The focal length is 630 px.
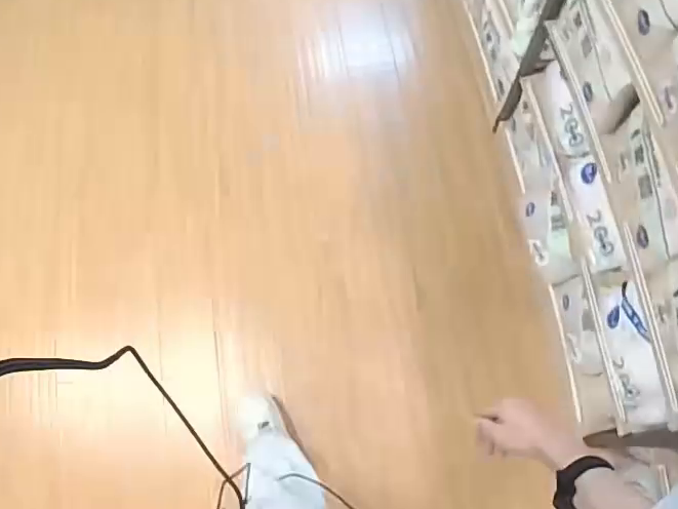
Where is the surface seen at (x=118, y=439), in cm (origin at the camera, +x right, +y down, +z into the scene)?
(-56.9, 50.8, 156.0)

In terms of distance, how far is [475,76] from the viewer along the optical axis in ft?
5.995

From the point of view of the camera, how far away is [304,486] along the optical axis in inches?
46.32

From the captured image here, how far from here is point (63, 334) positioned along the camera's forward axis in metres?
1.674

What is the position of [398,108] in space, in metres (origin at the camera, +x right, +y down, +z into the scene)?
(0.174, -0.424, 1.809)

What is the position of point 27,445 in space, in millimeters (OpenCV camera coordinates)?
(-817, 546, 1505)

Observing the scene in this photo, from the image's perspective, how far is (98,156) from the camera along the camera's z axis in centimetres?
175.4

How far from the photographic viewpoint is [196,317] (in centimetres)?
158.6

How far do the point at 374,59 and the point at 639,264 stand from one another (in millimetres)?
1114

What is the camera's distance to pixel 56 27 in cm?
189.1

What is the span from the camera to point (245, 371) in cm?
155.7

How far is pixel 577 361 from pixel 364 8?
1.241 m

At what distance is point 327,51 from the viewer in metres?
1.879

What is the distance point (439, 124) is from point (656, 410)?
3.493 ft

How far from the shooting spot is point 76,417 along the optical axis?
1.550 metres
